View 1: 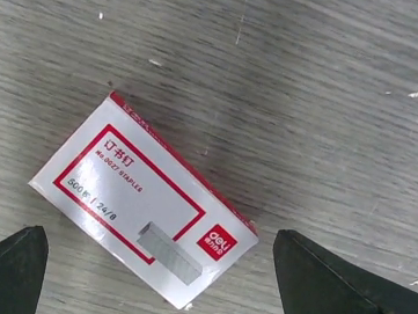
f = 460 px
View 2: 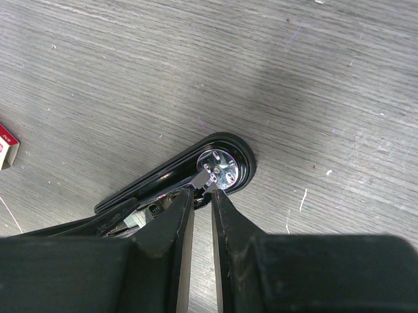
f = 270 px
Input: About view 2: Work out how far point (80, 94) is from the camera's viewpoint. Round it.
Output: 21cm
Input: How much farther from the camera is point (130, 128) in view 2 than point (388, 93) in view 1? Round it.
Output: 5cm
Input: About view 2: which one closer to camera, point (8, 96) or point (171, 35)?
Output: Point (171, 35)
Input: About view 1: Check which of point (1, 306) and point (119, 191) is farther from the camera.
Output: Point (119, 191)
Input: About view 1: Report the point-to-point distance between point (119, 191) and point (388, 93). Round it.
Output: 9cm
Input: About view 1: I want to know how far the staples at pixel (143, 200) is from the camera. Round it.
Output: 15cm
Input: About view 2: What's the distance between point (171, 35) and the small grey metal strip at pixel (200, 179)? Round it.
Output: 9cm
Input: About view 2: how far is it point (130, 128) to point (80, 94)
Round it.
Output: 5cm
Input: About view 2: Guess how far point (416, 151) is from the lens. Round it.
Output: 14cm
